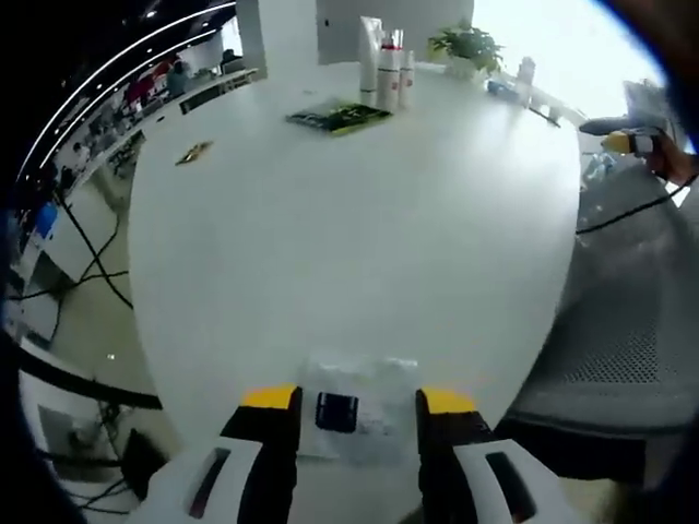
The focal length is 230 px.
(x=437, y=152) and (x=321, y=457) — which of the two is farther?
(x=437, y=152)

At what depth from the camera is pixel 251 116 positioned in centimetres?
33.7

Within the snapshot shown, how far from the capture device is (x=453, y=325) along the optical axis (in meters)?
0.143

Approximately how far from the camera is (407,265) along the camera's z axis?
6.44 inches

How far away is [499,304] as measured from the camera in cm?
14.9

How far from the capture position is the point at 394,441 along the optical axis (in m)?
0.105

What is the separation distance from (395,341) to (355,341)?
25 millimetres

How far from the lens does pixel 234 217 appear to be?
7.50 inches

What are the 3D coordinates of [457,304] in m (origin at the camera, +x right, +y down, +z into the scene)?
(0.067, 0.013, 0.150)

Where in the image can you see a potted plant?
(468,46)

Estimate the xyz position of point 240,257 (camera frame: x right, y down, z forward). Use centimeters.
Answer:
(-9.7, -2.3, 16.9)

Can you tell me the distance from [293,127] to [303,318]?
303 millimetres

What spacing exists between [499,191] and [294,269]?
231mm

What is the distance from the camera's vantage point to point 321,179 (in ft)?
0.694

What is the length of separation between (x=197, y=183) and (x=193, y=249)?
5.01 inches

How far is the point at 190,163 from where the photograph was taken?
262 mm

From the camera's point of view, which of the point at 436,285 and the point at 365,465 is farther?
the point at 436,285

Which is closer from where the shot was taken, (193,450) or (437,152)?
(193,450)
